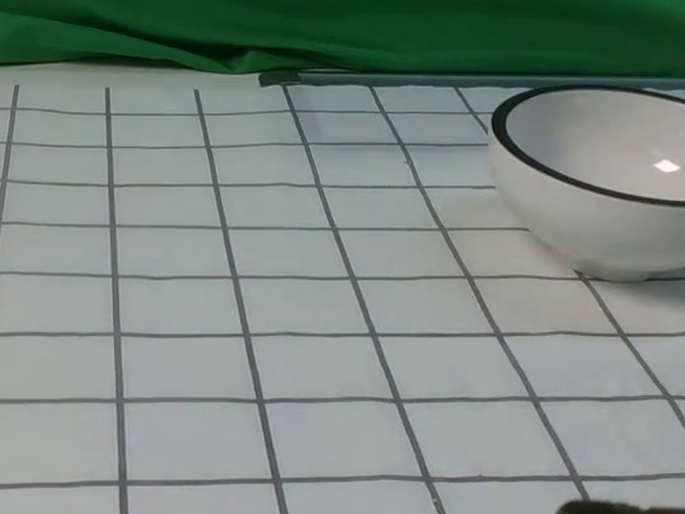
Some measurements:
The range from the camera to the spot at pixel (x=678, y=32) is 677 millimeters.
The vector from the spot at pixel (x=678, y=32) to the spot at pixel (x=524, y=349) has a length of 319 millimeters.
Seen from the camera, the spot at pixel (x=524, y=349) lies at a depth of 428 millimeters.
